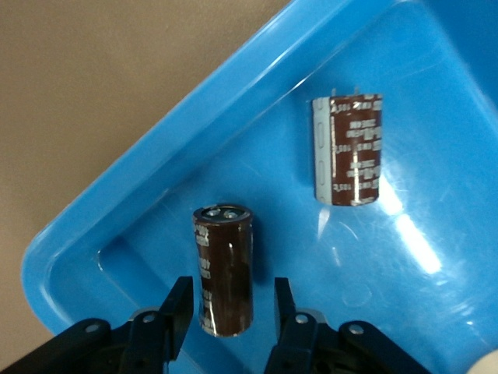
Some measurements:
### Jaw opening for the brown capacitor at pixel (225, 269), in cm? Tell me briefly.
To grasp the brown capacitor at pixel (225, 269), the gripper must open about 2.5 centimeters.

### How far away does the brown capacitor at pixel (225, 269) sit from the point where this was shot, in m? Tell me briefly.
The brown capacitor at pixel (225, 269) appears at a camera distance of 0.138 meters.

